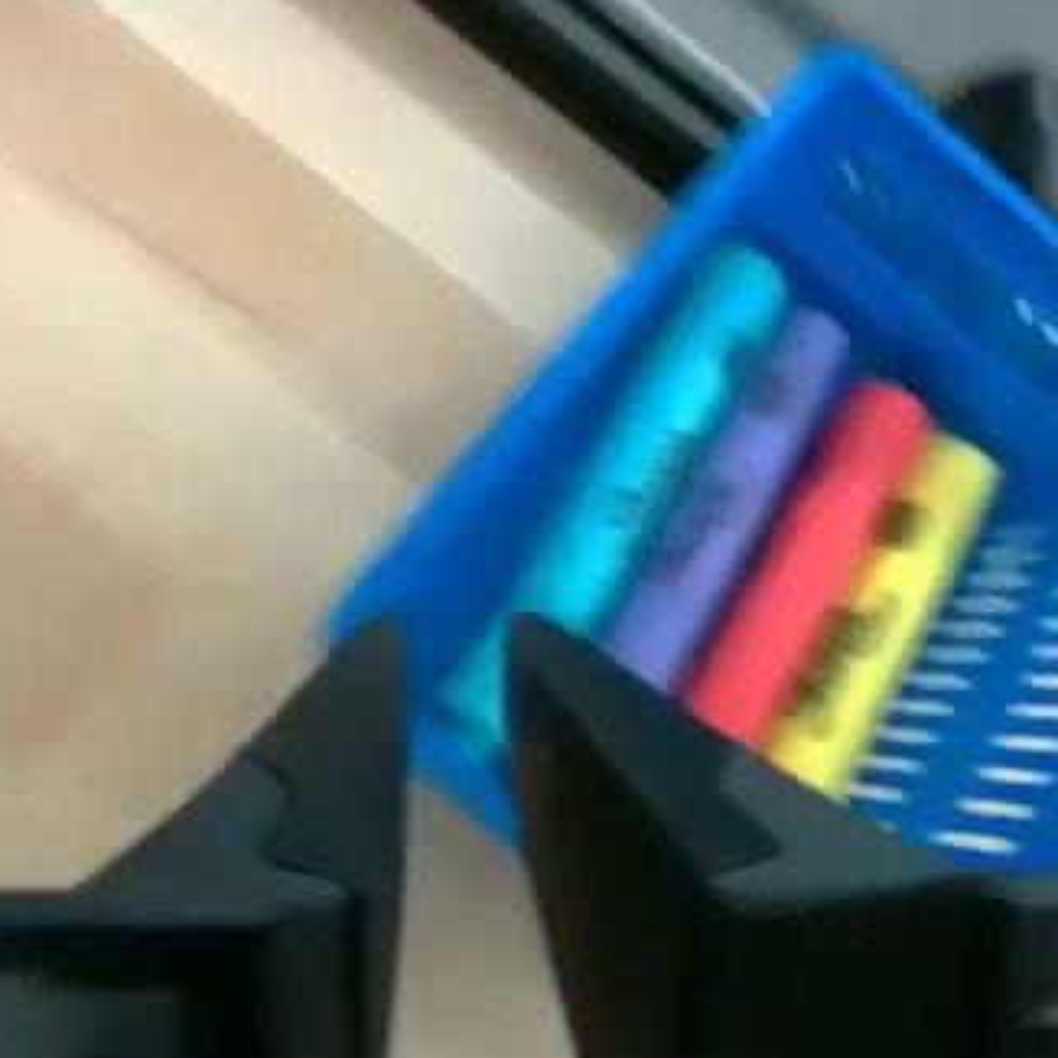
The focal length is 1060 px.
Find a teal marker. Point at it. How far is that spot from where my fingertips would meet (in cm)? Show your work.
Where the fingertips would meet: pixel (478, 666), depth ~ 10.9 cm
Teal marker: pixel (695, 369), depth ~ 20.6 cm
Forward = object depth - fingertip depth = 20.6 - 10.9 = 9.7 cm
Right of the fingertips ~ 5.2 cm
Down from the fingertips ~ -4.1 cm
Straight-line distance = sqrt(forward**2 + right**2 + down**2) = sqrt(9.7**2 + 5.2**2 + (-4.1)**2) = 11.7 cm
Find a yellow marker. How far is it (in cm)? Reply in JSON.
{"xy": [861, 659], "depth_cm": 20.5}
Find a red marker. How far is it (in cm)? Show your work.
Pixel: (877, 441)
Opposite edges: (774, 540), (854, 584)
Span in pixels = sqrt((854 - 774)**2 + (584 - 540)**2) = 91 px
True span ~ 1.8 cm
Distance = focal length * true span / span in pixels = 1060 * 1.8 / 91 = 21.0 cm
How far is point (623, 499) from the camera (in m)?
0.197
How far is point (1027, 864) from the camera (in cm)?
18.1
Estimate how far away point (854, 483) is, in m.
0.215
